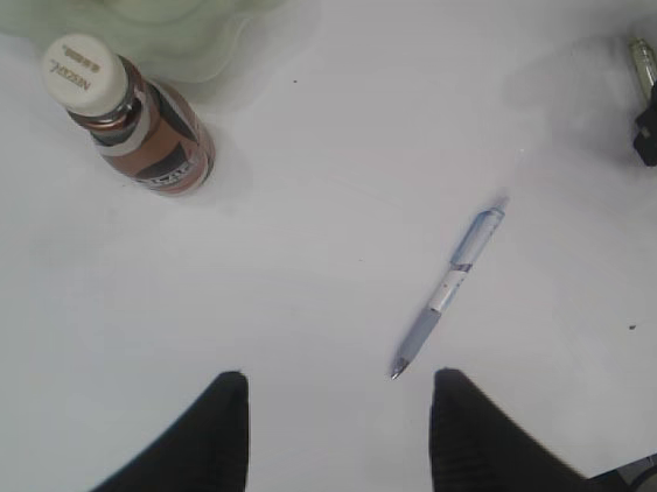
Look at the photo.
Which way must the coffee move to reach the cream pen seen at column 645, row 65, left or right? -> right
Direction check: does moving the blue pen seen at column 451, row 288 to the cream pen seen at column 645, row 65 mean going left or right in the image? -> right
Vertically in the frame, which direction is the blue pen seen at column 451, row 288 from the cream pen seen at column 645, row 65: down or up? -> down
In this photo, would you say the coffee is down or up from the blue pen seen at column 451, row 288? -> up
Would the gripper's fingertips stop short of the coffee on a forward move of 0.42 metres? Return a boolean. -> False
